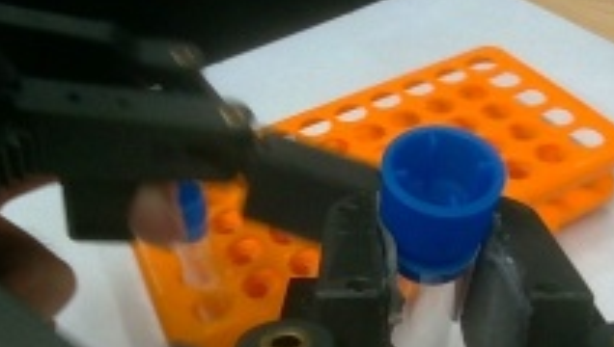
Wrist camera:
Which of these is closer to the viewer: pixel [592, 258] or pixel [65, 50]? Pixel [65, 50]
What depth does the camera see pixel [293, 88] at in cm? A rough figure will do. 48 centimetres
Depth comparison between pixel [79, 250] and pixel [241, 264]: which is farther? Pixel [79, 250]
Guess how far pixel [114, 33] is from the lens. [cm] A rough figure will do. 16 centimetres
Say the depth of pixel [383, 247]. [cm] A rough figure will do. 8 centimetres
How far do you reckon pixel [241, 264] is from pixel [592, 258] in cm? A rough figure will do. 18 centimetres
